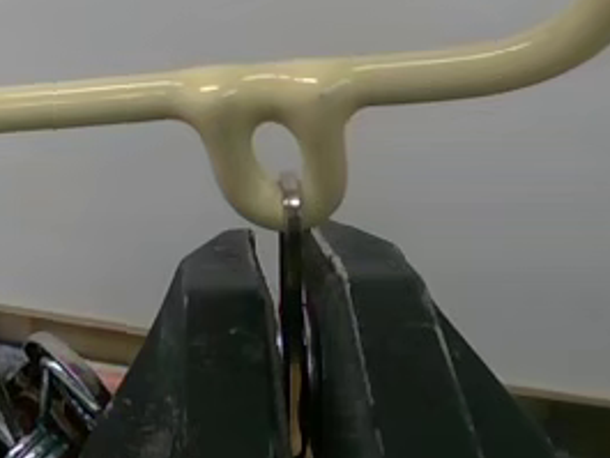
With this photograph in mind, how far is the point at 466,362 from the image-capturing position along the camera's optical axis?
7.5cm

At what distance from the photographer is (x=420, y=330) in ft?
0.254

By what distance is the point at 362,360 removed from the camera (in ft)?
0.242

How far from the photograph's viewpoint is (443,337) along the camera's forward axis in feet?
0.254

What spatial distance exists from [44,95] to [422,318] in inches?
1.77

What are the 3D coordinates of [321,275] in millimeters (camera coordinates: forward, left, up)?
(89, -1, -4)

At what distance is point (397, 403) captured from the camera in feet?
0.229

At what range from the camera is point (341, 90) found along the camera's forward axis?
92 mm

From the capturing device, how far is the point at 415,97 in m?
0.095

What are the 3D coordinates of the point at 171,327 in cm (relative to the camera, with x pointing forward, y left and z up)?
(7.7, 1.2, -0.8)

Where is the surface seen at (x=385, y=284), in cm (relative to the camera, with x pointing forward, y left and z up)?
(8.2, -0.7, -0.5)

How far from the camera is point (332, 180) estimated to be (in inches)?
3.74

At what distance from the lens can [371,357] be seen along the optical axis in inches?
2.90
